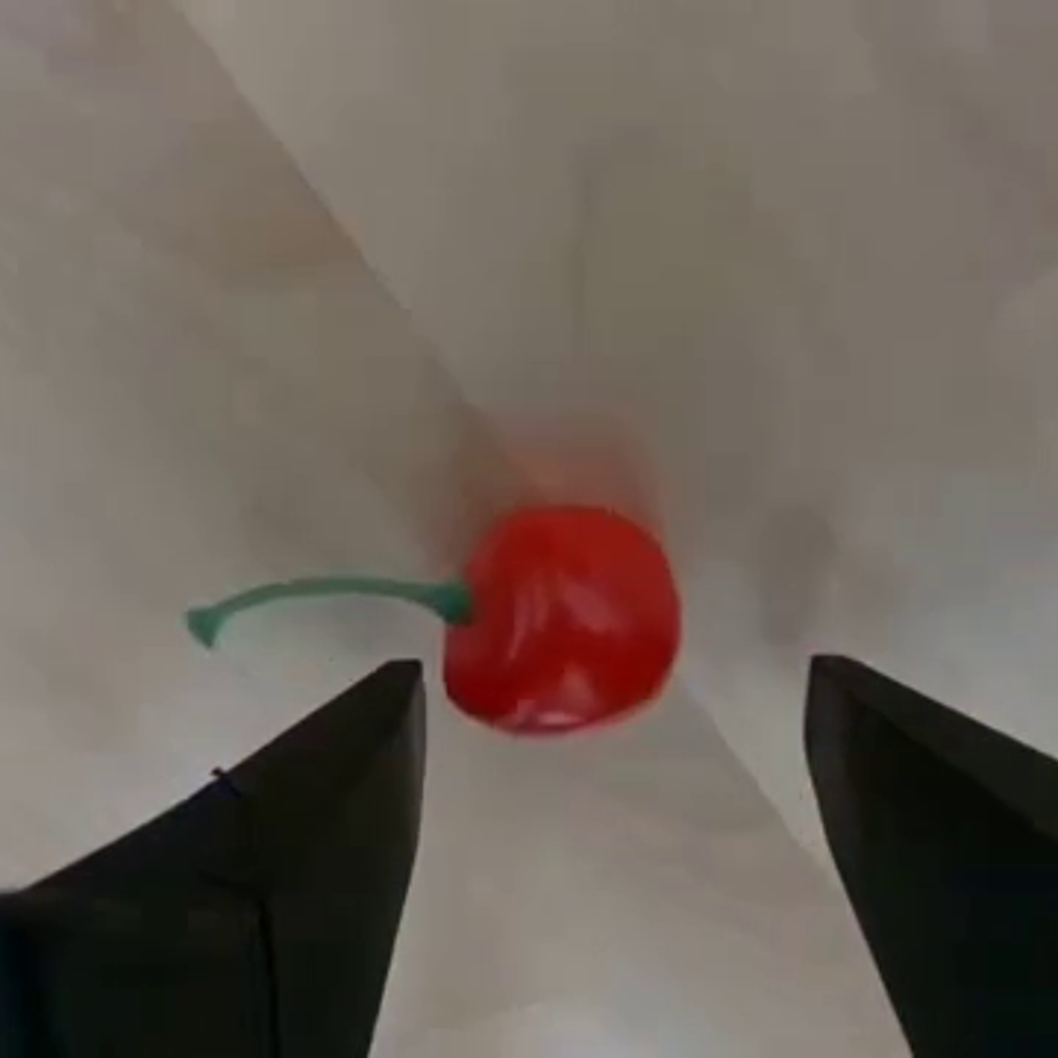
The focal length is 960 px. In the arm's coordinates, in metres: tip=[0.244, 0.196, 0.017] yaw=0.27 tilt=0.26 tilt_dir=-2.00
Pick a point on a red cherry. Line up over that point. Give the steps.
Red cherry: at (562, 615)
Going straight down, the gripper lands at: (619, 699)
Offset right in the image ≈ -0.008 m
Offset up in the image ≈ 0.010 m
Image right, in the arm's axes = (cos(yaw), sin(yaw)) = (cos(0.27), sin(0.27)) = (0.964, 0.267)
Image up, in the arm's axes = (-sin(yaw), cos(yaw)) = (-0.267, 0.964)
Move = offset right × image right + offset up × image up = -0.008 × (0.964, 0.267) + 0.010 × (-0.267, 0.964) = (-0.010, 0.008) m
Target = tip + move = (0.244, 0.196) + (-0.010, 0.008) = (0.234, 0.204) m
Length of the move = √((-0.010)² + 0.008²) = 0.013 m
Lined up to begin with (within 0.02 m)? 0.013 < 0.02, so yes
